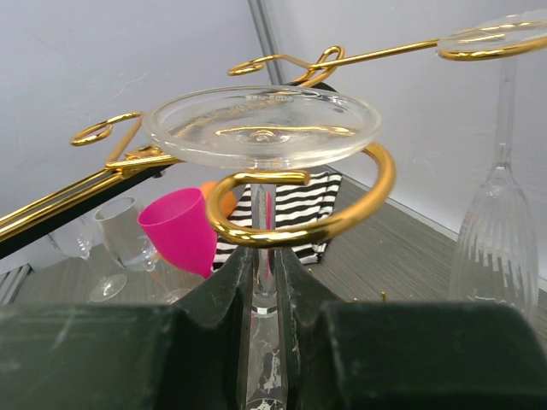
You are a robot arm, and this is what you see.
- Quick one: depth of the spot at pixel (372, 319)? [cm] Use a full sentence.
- The spot at pixel (372, 319) appears at a camera distance of 3.3 cm.
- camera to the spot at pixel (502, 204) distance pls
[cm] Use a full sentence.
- The camera is separated from the spot at pixel (502, 204) by 19.4 cm.
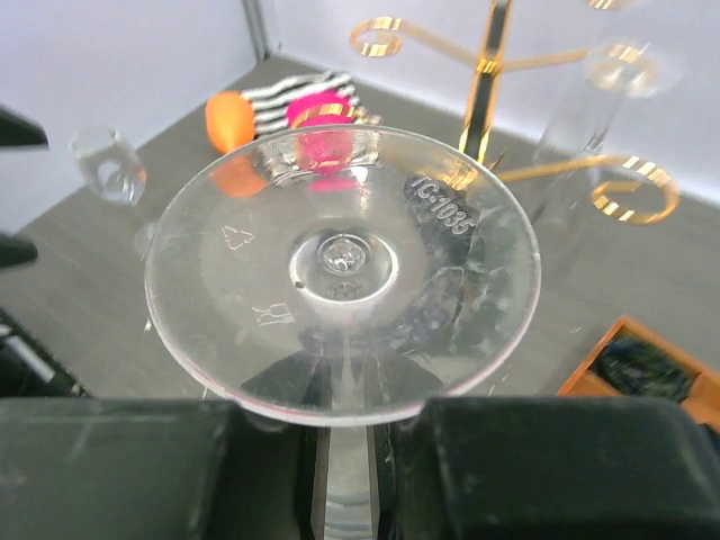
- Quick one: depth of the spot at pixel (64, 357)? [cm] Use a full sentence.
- The spot at pixel (64, 357) appears at a camera distance of 54.9 cm.
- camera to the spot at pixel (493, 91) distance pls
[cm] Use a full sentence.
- The camera is separated from the spot at pixel (493, 91) by 34.8 cm.
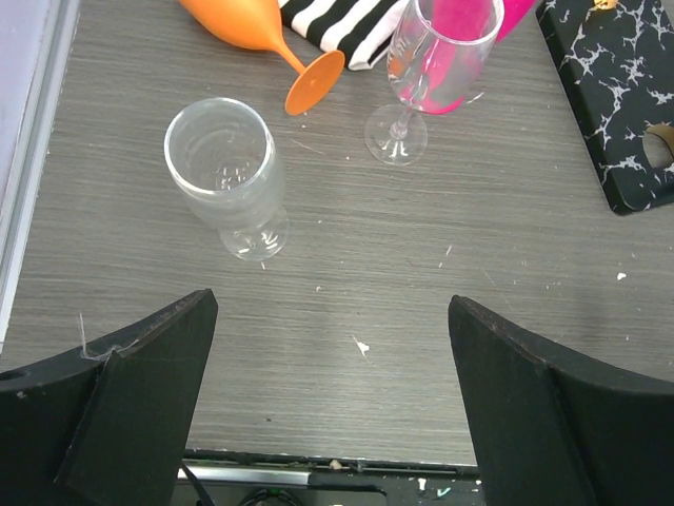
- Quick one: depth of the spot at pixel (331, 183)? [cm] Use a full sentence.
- The spot at pixel (331, 183) appears at a camera distance of 41.4 cm.
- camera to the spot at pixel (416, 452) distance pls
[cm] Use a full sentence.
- The camera is separated from the spot at pixel (416, 452) by 37.4 cm.
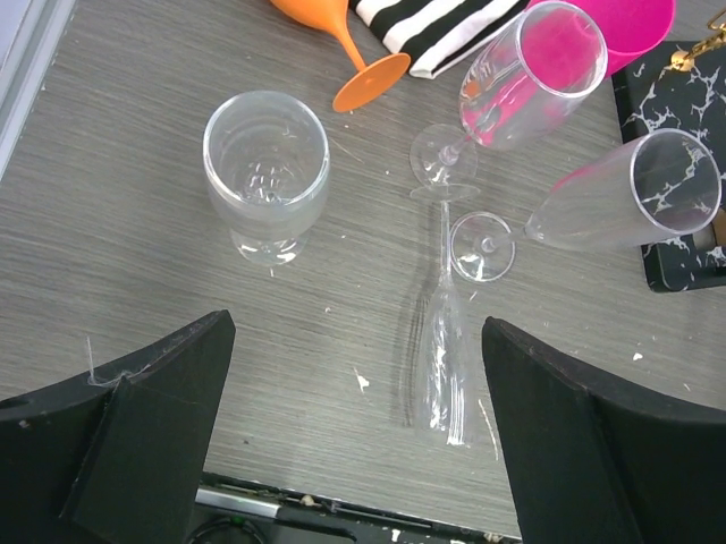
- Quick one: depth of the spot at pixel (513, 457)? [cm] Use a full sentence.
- The spot at pixel (513, 457) appears at a camera distance of 11.9 cm.
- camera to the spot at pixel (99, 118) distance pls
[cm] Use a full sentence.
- The camera is separated from the spot at pixel (99, 118) by 36.2 cm.
